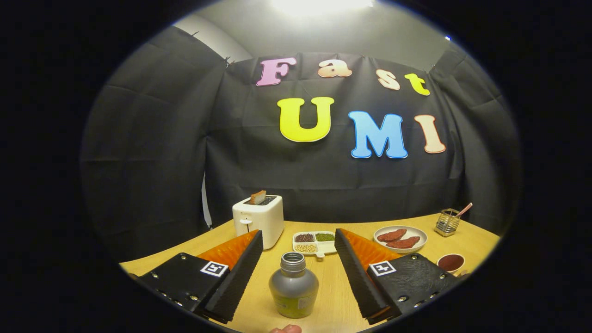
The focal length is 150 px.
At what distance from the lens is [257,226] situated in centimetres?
36.2

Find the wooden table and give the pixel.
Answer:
(333, 296)

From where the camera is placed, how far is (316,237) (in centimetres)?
47.5

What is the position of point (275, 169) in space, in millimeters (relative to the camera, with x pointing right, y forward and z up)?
(-123, 747, 21)

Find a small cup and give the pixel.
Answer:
[451,263]

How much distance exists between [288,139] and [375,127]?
0.469m

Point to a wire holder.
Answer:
(447, 222)

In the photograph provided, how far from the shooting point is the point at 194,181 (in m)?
0.714

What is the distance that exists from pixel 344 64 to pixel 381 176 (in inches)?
35.04

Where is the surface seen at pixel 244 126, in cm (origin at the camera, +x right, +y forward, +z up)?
(-31.4, 77.0, 29.9)

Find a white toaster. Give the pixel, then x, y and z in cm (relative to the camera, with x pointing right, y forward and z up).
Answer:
(259,220), at (-10.6, 36.4, -14.1)

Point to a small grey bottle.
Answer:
[293, 286]

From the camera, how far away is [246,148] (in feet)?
2.495

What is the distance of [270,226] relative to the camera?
1.288 feet

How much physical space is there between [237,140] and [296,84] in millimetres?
516

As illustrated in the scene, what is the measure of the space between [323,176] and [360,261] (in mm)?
644

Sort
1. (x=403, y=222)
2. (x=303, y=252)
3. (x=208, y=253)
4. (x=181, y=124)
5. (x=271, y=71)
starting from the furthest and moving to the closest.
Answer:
(x=271, y=71) → (x=181, y=124) → (x=403, y=222) → (x=303, y=252) → (x=208, y=253)

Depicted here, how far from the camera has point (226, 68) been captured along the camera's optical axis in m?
0.821

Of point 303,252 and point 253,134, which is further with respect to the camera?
point 253,134

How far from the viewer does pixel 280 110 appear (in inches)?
30.02

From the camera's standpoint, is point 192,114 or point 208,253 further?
point 192,114

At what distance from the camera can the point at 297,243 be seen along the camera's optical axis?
427 millimetres
